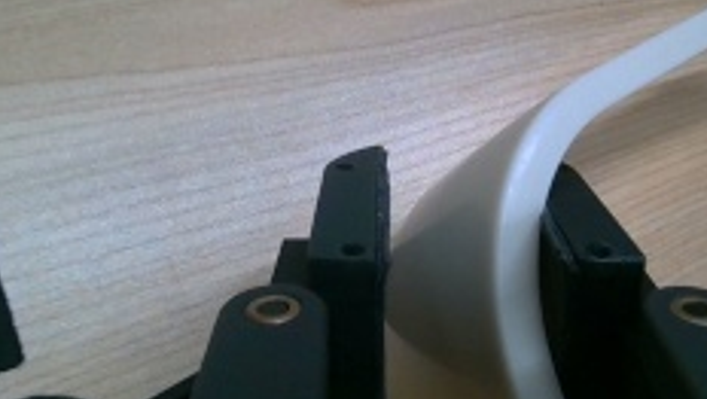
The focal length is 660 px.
From this vantage point, how far off is point (10, 184)? Answer in millimeters. No need to be exact. Answer: 118
Which object has the greater depth, point (431, 16) or point (202, 175)? Answer: point (431, 16)
Given point (89, 345) and point (358, 376), return the one farther from the camera. Answer: point (89, 345)
Which object, point (223, 144) or point (705, 357), has more distance to the camera? Answer: point (223, 144)
Point (202, 175) and point (705, 357): distance? Answer in millimeters. No need to be exact. Answer: 94
